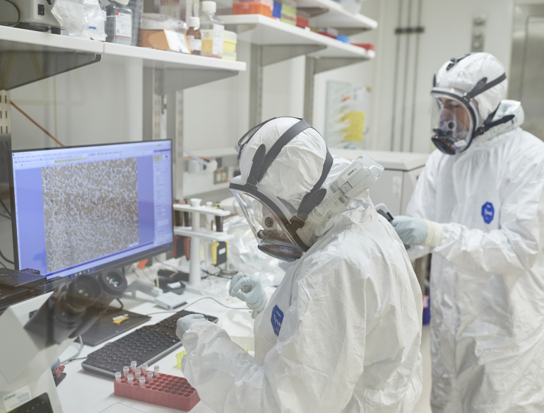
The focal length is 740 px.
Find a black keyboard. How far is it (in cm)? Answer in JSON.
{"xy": [138, 346], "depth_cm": 195.8}
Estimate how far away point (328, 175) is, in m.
1.680
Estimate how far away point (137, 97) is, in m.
2.525
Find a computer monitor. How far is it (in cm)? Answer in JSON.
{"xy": [91, 206], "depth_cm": 209.4}
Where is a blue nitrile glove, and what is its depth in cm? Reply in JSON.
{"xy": [418, 231], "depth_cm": 233.8}
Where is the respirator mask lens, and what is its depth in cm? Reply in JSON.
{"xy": [268, 228], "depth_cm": 175.4}
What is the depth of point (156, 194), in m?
2.318
